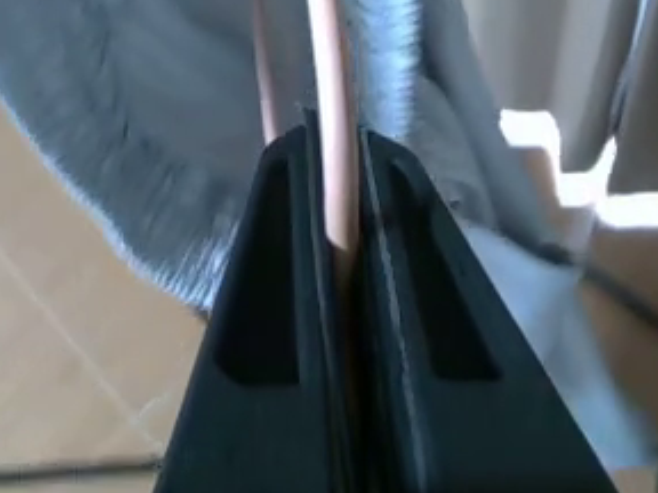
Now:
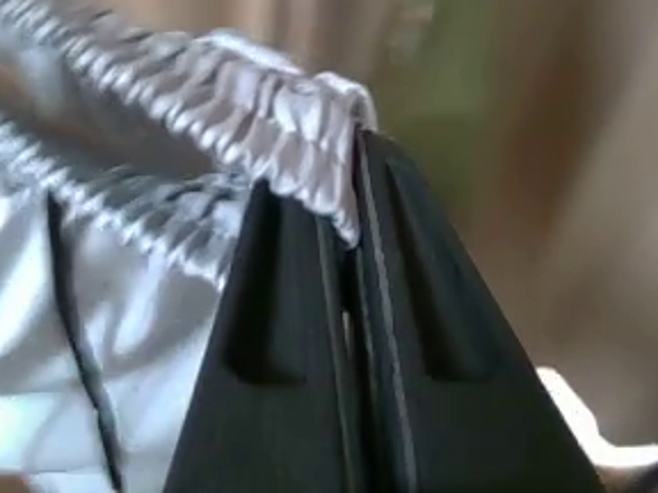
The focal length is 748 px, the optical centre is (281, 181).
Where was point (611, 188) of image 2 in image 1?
out of view
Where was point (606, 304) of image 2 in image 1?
out of view
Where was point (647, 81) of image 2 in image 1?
out of view
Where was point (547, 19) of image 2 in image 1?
out of view
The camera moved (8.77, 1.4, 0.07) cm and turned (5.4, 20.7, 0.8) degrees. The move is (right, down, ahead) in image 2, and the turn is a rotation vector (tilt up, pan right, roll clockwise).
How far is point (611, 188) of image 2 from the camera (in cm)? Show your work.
Match in image 1: out of view, so can't triangulate
Estimated depth ≈ 84.8 cm
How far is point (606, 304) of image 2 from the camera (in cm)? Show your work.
Match in image 1: out of view, so can't triangulate
Estimated depth ≈ 98.0 cm
